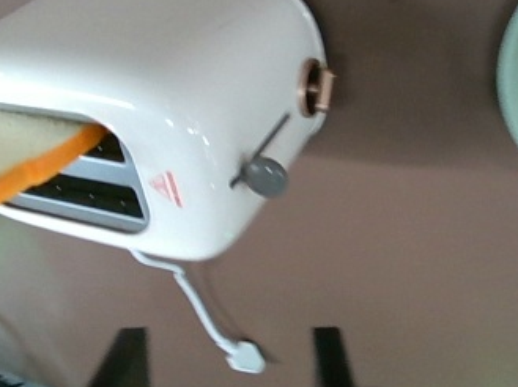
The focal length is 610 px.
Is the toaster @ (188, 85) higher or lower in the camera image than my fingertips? Higher.
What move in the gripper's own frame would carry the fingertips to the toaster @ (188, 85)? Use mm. 34 millimeters to the left / 57 millimeters up / 165 millimeters forward.
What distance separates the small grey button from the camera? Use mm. 321 millimeters.
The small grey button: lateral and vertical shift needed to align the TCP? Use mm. 6 millimeters to the right / 10 millimeters up.
